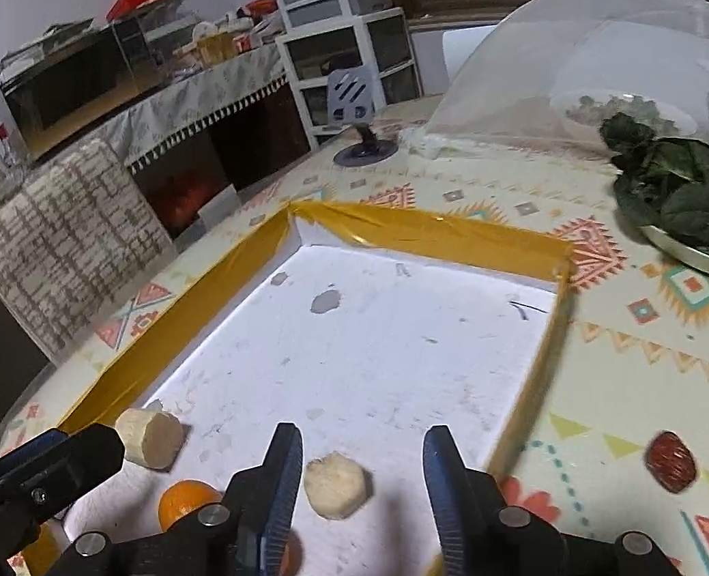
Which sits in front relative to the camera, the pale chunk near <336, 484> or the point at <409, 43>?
The pale chunk near <336, 484>.

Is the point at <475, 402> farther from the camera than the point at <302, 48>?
No.

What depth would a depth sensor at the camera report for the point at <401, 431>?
About 7.9 inches.

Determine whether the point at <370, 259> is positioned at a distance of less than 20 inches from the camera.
Yes.

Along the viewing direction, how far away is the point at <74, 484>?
About 3.9 inches.

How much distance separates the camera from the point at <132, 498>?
About 8.0 inches.

